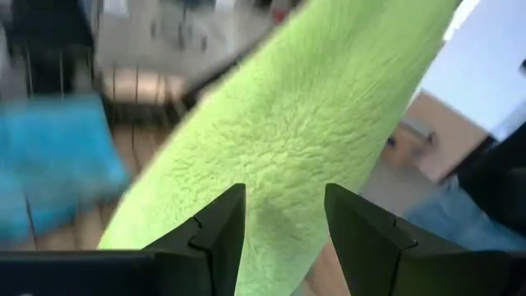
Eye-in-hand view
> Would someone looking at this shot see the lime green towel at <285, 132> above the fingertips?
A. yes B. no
A
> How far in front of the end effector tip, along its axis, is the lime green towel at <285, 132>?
2.1 cm.
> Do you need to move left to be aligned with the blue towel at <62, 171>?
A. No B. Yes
B
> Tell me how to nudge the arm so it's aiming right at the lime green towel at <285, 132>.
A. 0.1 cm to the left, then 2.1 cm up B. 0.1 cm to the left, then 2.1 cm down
A
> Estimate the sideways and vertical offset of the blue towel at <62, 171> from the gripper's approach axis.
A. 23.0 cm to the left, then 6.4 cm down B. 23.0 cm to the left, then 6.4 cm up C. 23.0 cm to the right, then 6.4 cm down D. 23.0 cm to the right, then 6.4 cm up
A
